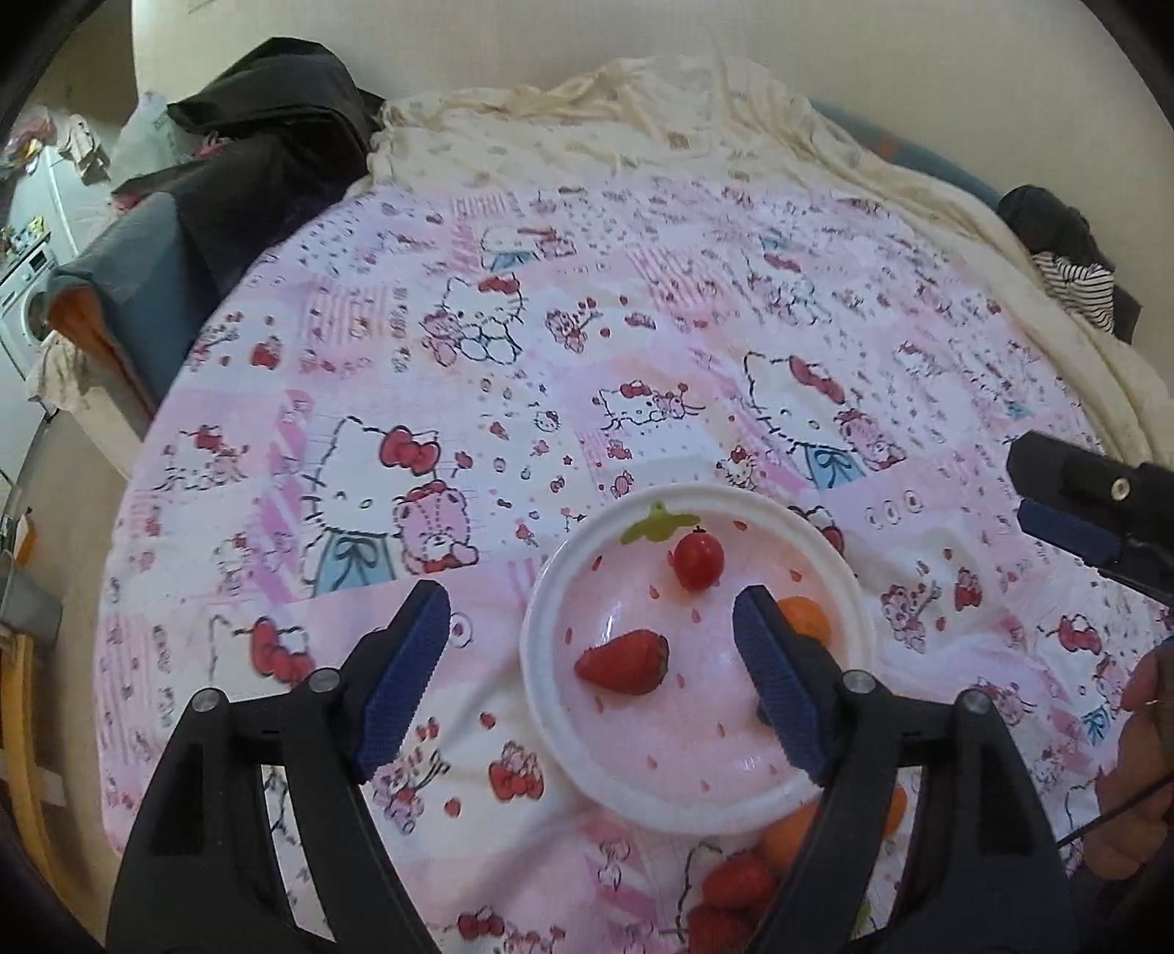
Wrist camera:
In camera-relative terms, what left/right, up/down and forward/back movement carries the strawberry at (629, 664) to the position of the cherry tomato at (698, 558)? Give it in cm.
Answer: 4.2 cm right, 4.5 cm up and 4.1 cm forward
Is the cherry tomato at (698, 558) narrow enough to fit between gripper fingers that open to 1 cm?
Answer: no
